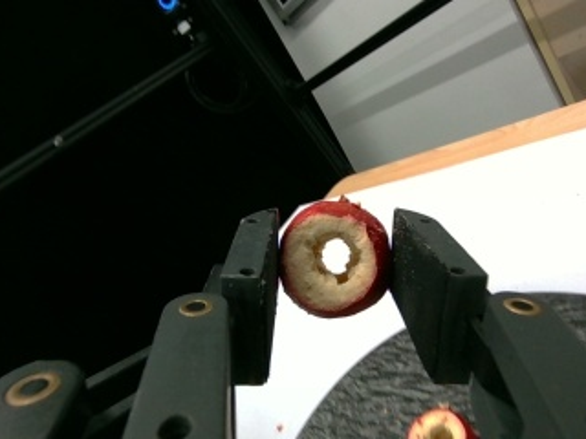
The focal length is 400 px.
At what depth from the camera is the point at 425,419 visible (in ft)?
0.549

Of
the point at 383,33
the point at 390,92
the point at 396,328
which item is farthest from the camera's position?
the point at 390,92

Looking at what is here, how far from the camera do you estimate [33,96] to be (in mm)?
1049

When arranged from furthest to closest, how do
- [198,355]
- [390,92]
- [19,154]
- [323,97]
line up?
1. [323,97]
2. [390,92]
3. [19,154]
4. [198,355]

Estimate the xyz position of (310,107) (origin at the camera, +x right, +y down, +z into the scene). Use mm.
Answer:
(65, -416, 1468)

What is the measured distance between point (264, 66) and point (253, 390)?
124.6 centimetres

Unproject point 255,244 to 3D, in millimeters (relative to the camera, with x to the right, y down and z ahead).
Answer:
(-8, 5, 87)

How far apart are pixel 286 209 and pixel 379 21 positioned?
2.457ft

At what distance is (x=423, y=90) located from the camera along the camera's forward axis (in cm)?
147.3

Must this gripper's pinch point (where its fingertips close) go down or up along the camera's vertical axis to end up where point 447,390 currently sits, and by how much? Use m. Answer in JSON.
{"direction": "down", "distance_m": 0.077}

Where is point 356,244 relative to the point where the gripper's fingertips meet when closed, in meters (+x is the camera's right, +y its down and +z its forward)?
(0.004, 0.000, -0.011)

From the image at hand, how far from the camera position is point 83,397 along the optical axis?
0.057 metres

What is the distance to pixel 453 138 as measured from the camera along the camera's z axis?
4.990 ft

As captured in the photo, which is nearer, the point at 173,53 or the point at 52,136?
the point at 52,136

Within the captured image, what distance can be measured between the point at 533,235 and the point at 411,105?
1.390 meters

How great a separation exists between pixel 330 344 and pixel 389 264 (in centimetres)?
21.6

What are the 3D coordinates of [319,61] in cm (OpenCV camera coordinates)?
(10.7, -63.1, 157.9)

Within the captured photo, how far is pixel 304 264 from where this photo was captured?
0.102 meters

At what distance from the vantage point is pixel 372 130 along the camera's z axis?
1.673 meters

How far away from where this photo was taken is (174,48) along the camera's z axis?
131.6 centimetres

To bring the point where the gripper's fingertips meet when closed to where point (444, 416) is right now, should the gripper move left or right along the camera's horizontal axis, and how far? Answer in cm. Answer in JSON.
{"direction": "right", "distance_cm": 5.1}

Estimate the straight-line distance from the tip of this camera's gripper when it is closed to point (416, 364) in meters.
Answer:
0.133

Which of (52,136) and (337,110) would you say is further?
(337,110)

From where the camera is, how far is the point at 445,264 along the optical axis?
74 millimetres

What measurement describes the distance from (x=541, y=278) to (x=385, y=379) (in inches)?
4.16

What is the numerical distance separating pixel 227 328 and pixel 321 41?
5.348 feet

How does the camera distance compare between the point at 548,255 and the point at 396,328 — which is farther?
the point at 396,328
